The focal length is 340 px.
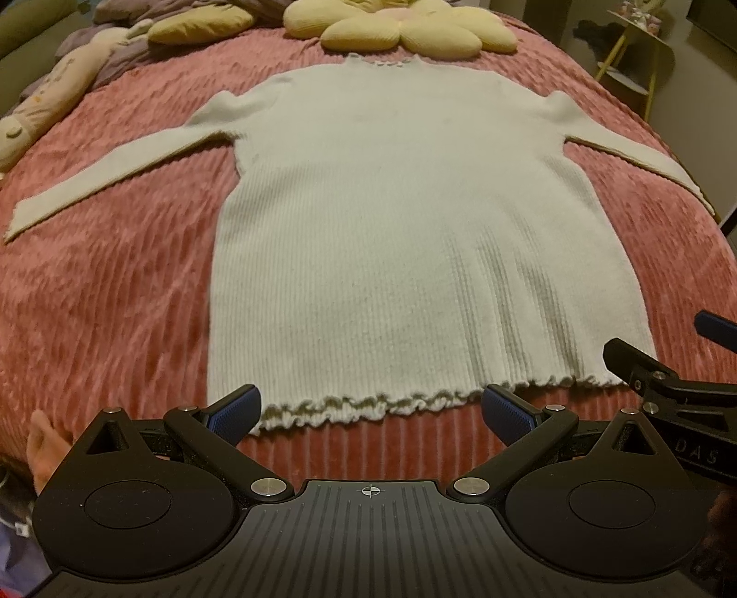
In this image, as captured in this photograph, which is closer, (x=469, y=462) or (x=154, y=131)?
(x=469, y=462)

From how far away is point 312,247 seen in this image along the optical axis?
0.258 meters

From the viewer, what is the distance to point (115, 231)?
0.283 metres

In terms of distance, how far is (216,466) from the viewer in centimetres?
6.7

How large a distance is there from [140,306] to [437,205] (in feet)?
0.902

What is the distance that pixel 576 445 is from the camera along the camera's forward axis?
8.2 cm

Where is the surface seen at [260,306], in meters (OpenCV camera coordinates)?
(-0.076, 0.001, 0.234)

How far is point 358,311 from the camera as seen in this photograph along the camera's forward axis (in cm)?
23.7

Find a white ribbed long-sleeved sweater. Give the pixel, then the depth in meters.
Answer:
(392,239), 0.265 meters

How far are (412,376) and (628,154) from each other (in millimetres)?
475

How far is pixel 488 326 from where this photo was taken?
238mm

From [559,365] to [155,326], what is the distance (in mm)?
311

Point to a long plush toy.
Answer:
[50, 96]

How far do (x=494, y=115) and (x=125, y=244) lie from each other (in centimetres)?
46.2

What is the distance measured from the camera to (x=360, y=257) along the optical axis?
0.255 metres

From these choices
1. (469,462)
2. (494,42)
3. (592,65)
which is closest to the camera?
(469,462)

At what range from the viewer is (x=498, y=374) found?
0.732ft

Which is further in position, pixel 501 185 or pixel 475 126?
pixel 475 126

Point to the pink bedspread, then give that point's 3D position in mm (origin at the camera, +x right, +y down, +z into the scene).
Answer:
(115, 299), at (-228, -4, 249)

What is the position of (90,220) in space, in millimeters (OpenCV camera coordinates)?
(-325, -98, 294)
